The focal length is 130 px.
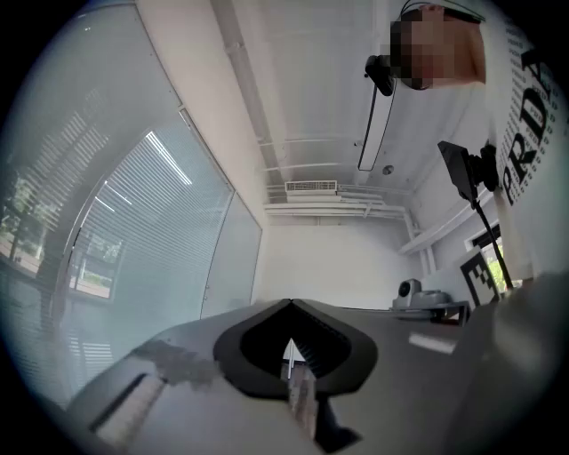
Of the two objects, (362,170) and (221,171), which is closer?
(221,171)

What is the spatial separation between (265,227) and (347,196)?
1739mm

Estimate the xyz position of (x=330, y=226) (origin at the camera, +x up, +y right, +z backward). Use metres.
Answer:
(0.049, 0.908, -2.768)

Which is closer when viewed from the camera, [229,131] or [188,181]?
[188,181]

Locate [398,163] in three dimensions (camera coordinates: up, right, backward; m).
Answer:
(1.242, 2.135, -1.993)

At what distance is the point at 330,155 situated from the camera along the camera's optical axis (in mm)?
2170

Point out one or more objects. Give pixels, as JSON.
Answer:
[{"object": "blinds", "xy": [150, 232]}]

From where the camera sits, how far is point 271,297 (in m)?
2.18

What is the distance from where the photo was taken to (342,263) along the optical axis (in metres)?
2.38

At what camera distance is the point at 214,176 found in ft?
4.07

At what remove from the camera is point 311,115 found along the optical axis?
64.11 inches

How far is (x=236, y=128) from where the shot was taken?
1465 millimetres

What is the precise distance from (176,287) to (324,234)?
2.50 meters

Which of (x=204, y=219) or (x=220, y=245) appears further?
(x=220, y=245)

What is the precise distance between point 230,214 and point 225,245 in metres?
0.39

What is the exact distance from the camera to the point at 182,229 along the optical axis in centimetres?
90.4

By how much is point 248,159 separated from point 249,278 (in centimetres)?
189.4

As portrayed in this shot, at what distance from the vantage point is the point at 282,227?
2.81m
